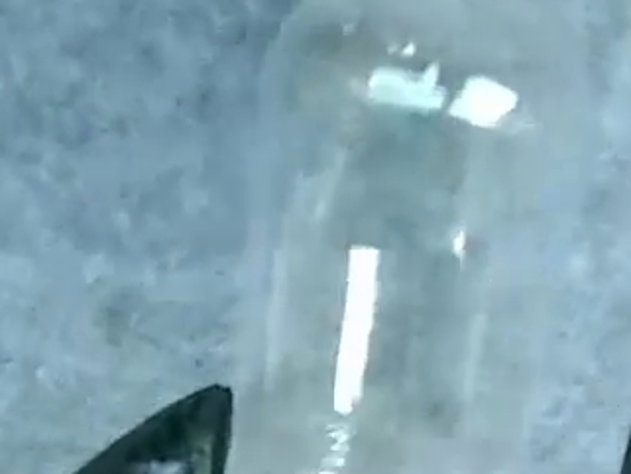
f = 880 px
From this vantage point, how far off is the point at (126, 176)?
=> That's 5.3 inches.
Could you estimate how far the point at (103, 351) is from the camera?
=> Estimated at 5.7 inches.
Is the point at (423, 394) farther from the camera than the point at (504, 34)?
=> yes
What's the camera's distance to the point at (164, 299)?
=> The camera is 5.6 inches from the point at (164, 299).
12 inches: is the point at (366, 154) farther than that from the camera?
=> no
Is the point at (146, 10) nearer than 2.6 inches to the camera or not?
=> no
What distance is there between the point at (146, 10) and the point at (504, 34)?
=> That's roughly 2.0 inches.
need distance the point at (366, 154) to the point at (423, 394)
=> It's about 1.7 inches.
